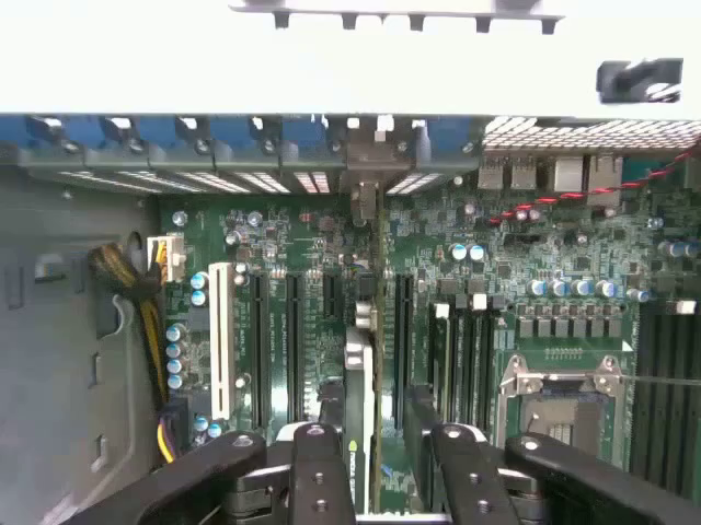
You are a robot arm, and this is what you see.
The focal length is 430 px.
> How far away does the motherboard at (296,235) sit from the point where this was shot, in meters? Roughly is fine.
The camera is 0.24 meters from the motherboard at (296,235).
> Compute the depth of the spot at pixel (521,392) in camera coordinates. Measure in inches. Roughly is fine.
10 inches.
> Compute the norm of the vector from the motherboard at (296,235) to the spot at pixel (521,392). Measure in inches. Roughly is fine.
~6 inches
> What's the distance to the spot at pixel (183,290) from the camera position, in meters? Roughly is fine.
I'd estimate 0.24 meters.
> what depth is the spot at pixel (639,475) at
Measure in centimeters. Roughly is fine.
Close to 26 centimeters.
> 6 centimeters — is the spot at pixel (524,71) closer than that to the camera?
no
